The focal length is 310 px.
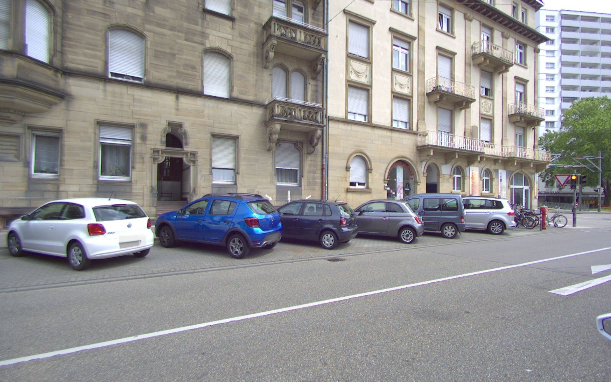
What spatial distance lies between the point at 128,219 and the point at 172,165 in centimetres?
912

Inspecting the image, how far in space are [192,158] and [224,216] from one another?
6.22m

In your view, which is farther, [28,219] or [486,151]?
[486,151]

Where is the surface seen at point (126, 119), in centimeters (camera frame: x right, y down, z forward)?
(-705, -274, 1217)

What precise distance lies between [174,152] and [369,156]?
1067cm

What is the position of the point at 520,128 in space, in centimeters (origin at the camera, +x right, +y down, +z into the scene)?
(1882, -555, 2775)

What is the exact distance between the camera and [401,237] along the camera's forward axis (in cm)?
1134

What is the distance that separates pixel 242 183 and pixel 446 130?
15.9m

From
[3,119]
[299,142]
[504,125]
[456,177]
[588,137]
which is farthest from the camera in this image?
[588,137]

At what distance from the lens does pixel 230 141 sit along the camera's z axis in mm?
14454

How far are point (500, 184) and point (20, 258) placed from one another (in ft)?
95.1

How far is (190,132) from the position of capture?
13361 mm

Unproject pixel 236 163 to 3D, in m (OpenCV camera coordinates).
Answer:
(-3.30, -1.30, 14.46)

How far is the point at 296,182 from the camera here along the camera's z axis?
1626 centimetres

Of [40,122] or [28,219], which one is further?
[40,122]

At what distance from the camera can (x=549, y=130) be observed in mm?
76073

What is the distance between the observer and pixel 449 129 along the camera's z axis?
2259cm

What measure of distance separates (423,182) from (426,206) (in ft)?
27.0

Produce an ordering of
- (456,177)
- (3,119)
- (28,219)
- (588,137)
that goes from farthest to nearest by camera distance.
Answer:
(588,137), (456,177), (3,119), (28,219)

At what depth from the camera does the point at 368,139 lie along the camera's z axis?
726 inches

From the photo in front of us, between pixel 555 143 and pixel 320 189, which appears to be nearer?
pixel 320 189

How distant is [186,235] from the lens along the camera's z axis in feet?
29.2

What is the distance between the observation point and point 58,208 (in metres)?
6.95
